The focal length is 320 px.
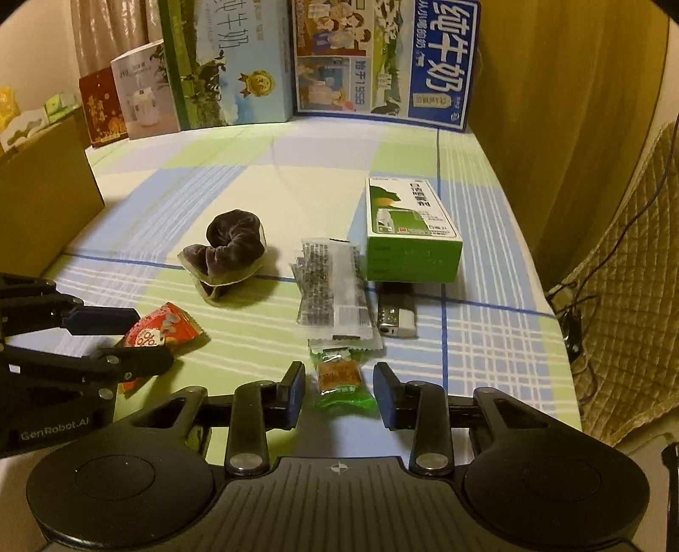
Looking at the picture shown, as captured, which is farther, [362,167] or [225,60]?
[225,60]

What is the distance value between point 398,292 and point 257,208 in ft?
0.535

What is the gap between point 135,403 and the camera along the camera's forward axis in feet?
0.510

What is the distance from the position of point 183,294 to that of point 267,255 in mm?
72

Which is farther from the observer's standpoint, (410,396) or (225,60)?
(225,60)

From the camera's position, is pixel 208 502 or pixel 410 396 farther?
pixel 410 396

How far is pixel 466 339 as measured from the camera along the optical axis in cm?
18.8

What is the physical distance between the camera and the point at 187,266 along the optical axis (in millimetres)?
191

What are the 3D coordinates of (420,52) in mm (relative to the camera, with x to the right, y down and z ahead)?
(118, -351, 352)

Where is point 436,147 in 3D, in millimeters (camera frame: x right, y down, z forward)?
(132, -199, 385)

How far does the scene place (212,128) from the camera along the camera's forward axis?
0.461 m

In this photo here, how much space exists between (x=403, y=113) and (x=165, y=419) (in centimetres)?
50.3

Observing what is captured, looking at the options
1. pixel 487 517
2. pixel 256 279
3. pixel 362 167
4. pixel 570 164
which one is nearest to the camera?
pixel 487 517

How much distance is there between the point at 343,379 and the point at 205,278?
0.359 feet

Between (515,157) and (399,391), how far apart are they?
0.631 meters

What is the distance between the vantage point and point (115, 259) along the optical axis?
24.4 centimetres

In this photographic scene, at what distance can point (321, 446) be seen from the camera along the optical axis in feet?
0.480

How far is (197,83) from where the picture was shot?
1.311 feet

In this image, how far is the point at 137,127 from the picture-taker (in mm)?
458

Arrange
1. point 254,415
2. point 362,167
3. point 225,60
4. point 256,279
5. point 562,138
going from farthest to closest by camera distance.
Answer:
point 562,138
point 225,60
point 362,167
point 256,279
point 254,415

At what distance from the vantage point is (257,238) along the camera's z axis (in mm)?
205

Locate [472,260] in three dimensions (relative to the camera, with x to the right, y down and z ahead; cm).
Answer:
(10.6, -2.6, 23.6)

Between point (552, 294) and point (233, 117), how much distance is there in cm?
76.8
